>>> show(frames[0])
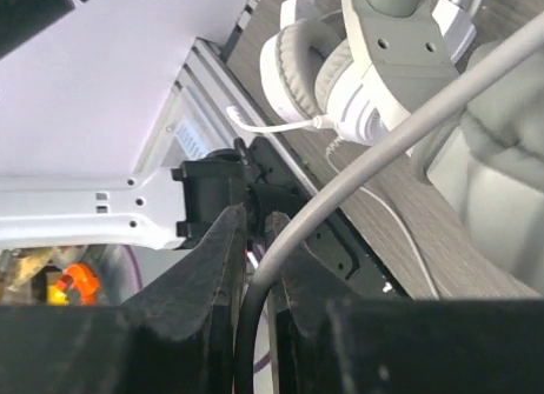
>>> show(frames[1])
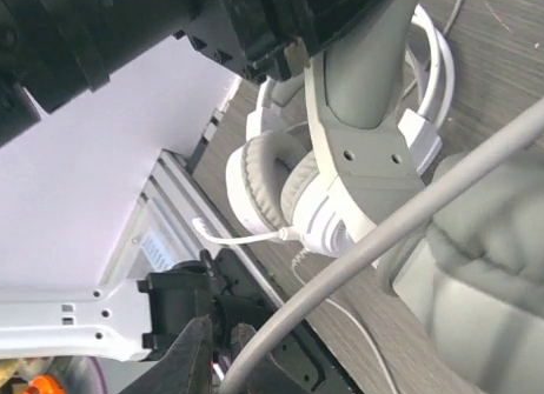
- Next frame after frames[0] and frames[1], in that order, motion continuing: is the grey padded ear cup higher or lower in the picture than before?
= lower
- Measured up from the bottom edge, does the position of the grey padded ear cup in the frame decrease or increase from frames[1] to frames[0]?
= increase
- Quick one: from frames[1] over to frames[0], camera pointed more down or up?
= down
